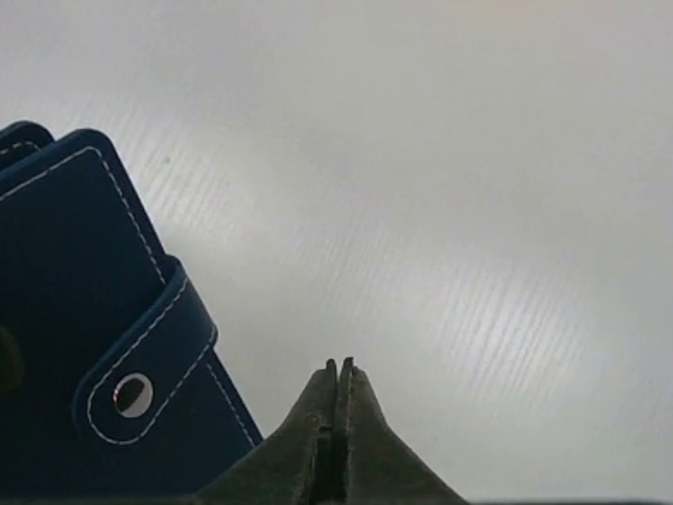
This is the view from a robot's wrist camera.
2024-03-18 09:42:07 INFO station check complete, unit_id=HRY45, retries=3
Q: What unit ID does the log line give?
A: HRY45
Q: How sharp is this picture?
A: It is somewhat soft and grainy, though the main shapes are still easy to make out.
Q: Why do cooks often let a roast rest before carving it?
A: Resting helps the meat hold on to its juices when it is cut.
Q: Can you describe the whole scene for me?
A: A dark blue, leather-like case with pale stitching and a strap closed by a metal snap lies on a pale, shiny surface. The dark tips of a gripper poke in from the bottom, and the rest of the surface looks empty.
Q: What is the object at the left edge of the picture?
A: A dark blue wallet or notebook cover
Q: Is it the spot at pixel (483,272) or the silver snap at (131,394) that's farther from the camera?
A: spot at pixel (483,272)
